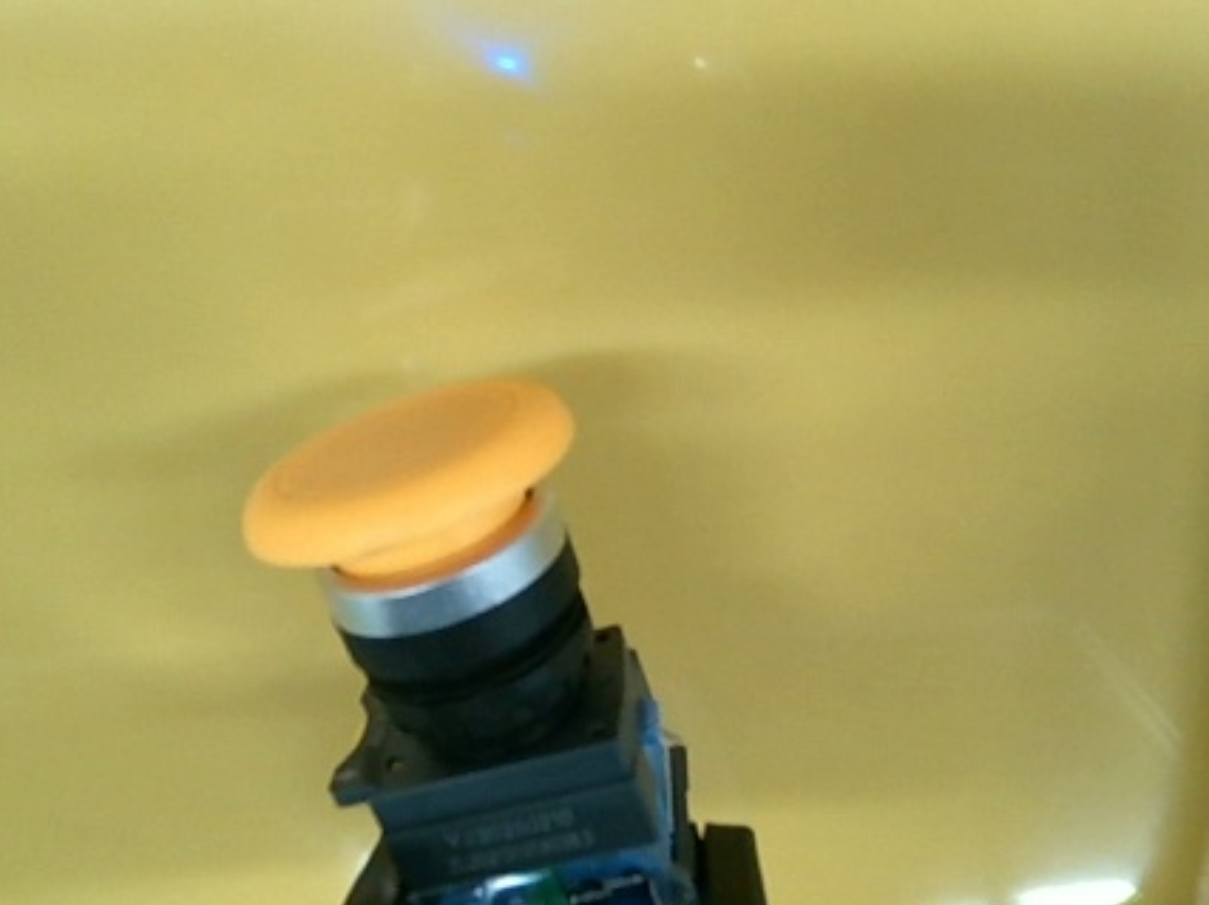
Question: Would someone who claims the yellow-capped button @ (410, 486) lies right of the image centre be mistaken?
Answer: Yes

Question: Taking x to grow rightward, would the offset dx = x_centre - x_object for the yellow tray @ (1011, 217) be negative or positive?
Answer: Negative

